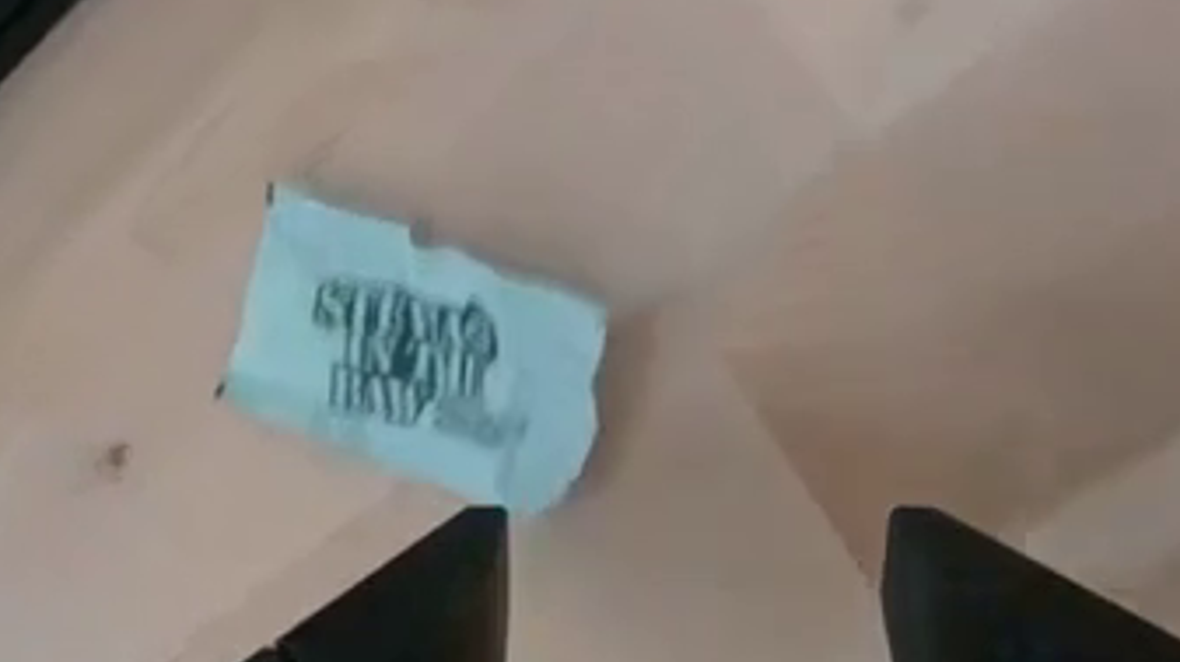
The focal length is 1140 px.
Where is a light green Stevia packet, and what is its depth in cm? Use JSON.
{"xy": [421, 355], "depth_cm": 15.3}
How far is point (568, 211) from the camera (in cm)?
14.6
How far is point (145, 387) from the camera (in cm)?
17.0
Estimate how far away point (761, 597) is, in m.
0.14
